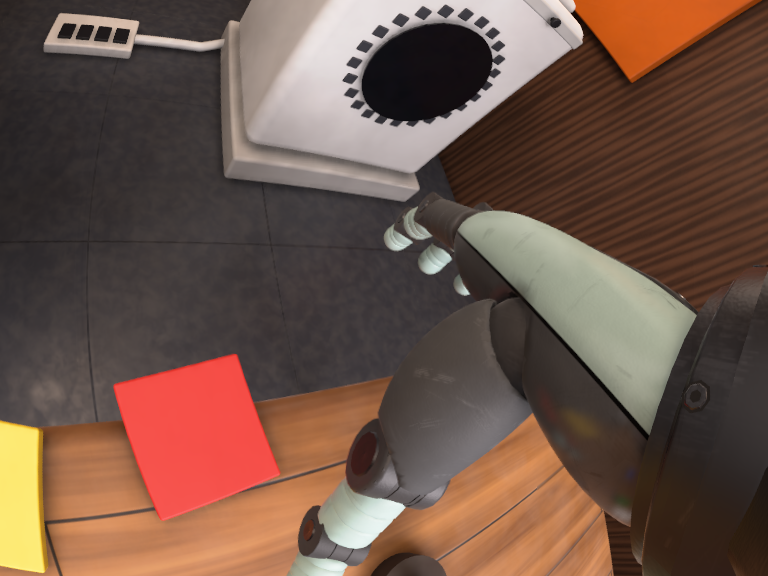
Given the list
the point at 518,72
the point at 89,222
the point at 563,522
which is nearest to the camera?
the point at 563,522

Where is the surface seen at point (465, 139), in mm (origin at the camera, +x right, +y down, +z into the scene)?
(440, -801, 1995)

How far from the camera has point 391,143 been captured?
1404 mm

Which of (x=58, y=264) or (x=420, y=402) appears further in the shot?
(x=58, y=264)

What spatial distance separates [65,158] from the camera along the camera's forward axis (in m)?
0.903

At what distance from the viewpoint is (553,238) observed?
84mm

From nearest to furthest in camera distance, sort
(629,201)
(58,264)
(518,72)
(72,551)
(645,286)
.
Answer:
(645,286) < (72,551) < (58,264) < (518,72) < (629,201)

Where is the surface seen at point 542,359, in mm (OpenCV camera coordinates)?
(27, 12, 63)

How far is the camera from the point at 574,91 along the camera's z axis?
148.8cm

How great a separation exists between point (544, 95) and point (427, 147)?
2.295 feet

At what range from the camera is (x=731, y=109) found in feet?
3.158

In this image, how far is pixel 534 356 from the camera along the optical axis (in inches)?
2.59

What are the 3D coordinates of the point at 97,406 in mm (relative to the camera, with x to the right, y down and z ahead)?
(-719, 297, 777)

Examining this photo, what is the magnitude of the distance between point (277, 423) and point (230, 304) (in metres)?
0.933

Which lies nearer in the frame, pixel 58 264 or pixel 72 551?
pixel 72 551

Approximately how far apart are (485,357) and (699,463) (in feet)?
0.150

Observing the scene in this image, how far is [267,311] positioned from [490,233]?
1155 millimetres

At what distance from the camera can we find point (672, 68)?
112.0 centimetres

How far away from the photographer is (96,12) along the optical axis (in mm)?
1091

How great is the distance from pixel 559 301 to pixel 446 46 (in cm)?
113.3

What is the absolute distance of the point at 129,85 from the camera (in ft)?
3.667

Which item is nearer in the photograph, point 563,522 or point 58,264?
point 563,522

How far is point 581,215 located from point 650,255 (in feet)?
1.159
